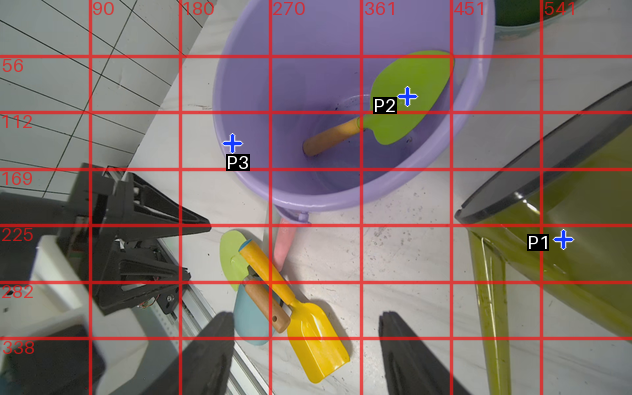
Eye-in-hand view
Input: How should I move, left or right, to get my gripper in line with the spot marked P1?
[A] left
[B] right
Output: B
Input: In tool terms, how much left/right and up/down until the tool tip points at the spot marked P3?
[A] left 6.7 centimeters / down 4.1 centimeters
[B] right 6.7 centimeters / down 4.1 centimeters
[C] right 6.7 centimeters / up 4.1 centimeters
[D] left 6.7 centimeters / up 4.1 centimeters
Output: D
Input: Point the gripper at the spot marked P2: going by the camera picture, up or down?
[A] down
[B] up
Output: B
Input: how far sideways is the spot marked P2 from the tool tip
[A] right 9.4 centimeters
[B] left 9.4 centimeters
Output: A
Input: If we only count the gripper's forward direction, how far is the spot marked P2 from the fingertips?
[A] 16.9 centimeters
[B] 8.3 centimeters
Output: A
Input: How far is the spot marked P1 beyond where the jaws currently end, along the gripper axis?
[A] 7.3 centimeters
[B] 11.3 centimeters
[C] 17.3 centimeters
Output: A
